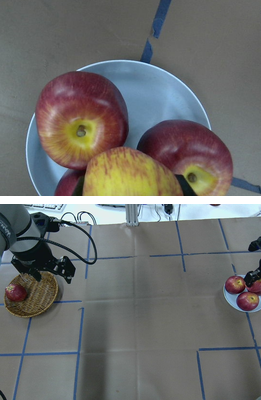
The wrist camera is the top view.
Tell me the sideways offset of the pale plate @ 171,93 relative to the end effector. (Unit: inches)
1.7 in right.
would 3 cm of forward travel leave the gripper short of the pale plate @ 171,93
Yes.
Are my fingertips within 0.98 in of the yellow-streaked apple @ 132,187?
No.
